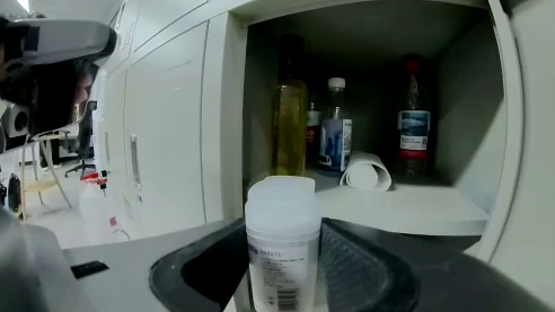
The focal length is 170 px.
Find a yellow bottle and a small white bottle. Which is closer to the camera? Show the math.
Yellow bottle: at (290, 94), depth ≈ 20.2 cm
Small white bottle: at (283, 212), depth ≈ 8.1 cm
Comparison: 8.1 < 20.2
Closer: small white bottle
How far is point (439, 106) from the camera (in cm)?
25.6
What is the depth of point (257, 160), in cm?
27.2
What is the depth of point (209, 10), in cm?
16.7
